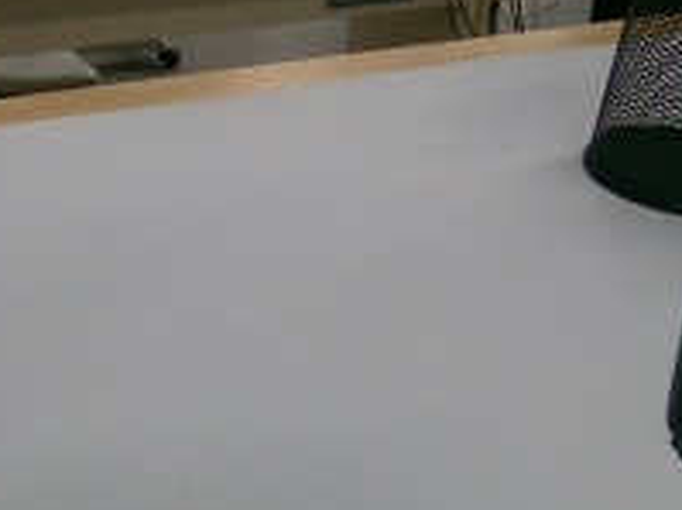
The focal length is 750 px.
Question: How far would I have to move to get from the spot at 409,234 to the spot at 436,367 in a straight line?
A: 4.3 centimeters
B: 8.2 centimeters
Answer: B: 8.2 centimeters

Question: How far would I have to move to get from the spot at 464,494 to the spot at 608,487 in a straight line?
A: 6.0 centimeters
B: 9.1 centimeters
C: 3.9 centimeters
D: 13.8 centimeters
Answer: C: 3.9 centimeters

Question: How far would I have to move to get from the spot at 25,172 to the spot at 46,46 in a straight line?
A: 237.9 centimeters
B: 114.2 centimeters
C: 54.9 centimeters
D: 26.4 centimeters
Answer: B: 114.2 centimeters

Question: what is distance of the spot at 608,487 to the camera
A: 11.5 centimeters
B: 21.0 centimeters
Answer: B: 21.0 centimeters

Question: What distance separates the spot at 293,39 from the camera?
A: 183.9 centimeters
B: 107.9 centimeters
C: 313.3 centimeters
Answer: A: 183.9 centimeters

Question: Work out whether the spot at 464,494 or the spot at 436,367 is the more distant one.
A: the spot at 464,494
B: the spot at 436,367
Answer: B: the spot at 436,367

